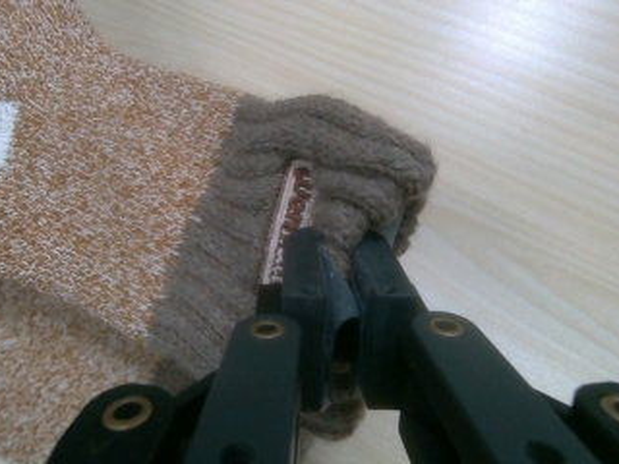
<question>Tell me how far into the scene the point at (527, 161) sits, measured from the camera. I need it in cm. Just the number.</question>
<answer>20.8</answer>
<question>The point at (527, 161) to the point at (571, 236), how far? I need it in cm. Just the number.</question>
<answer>4.1</answer>
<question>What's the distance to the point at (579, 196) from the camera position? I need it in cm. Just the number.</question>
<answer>19.9</answer>
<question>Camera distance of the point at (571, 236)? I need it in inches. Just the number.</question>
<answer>7.6</answer>
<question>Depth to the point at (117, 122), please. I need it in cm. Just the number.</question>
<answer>16.7</answer>
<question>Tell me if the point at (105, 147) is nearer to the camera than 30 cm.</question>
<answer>Yes</answer>
